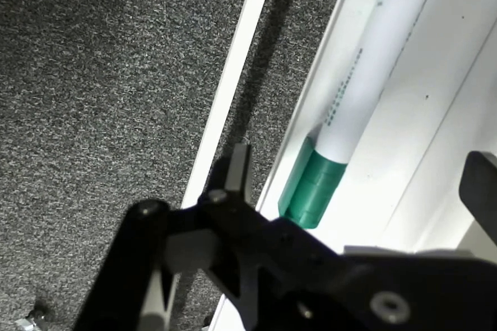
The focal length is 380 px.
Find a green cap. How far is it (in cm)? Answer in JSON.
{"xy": [318, 184], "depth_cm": 16.4}
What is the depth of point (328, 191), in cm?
16.6
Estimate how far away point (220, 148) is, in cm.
89.6
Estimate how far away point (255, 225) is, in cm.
10.5
